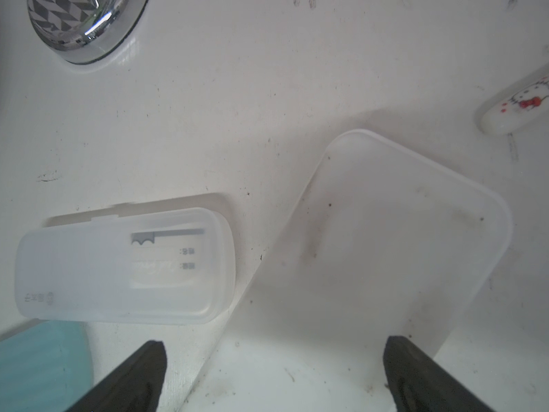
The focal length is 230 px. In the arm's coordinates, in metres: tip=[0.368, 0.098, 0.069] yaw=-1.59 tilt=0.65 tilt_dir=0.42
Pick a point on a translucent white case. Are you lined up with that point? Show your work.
Translucent white case: at (123, 267)
Where the gripper would land if lowered vertically: (279, 319)
Gap right in the image: about -0.126 m
Gap up in the image: about 0.019 m
Image right, in the arm's axes = (cos(yaw), sin(yaw)) = (cos(-1.59), sin(-1.59)) = (-0.019, -1.000)
Image up, in the arm's axes = (-sin(yaw), cos(yaw)) = (1.000, -0.019)
Move = gap right * image right + gap up * image up = -0.126 * (-0.019, -1.000) + 0.019 * (1.000, -0.019) = (0.021, 0.126) m
Target = tip + move = (0.368, 0.098) + (0.021, 0.126) = (0.389, 0.224) m
Length of the move = sqrt(0.021^2 + 0.126^2) = 0.128 m
Lined up (within 0.02 m)? 0.128 >= 0.02, so no
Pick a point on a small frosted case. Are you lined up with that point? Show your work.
Small frosted case: at (99, 271)
Where the gripper would land if lowered vertically: (279, 319)
Gap right in the image: about -0.150 m
Gap up in the image: about 0.014 m
Image right, in the arm's axes = (cos(yaw), sin(yaw)) = (cos(-1.59), sin(-1.59)) = (-0.019, -1.000)
Image up, in the arm's axes = (-sin(yaw), cos(yaw)) = (1.000, -0.019)
Move = gap right * image right + gap up * image up = -0.150 * (-0.019, -1.000) + 0.014 * (1.000, -0.019) = (0.017, 0.150) m
Target = tip + move = (0.368, 0.098) + (0.017, 0.150) = (0.385, 0.248) m
Length of the move = sqrt(0.017^2 + 0.150^2) = 0.151 m
Lined up (within 0.02 m)? 0.151 >= 0.02, so no
